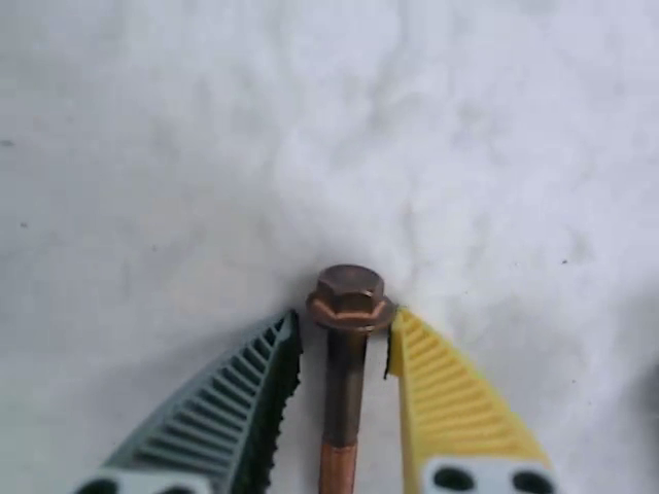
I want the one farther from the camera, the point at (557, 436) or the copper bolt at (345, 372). The point at (557, 436).
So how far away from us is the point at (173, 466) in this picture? 3.2 in.
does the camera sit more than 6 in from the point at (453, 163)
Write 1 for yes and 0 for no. 0
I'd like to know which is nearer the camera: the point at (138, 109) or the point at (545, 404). The point at (138, 109).
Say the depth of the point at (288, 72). 4.2 in.
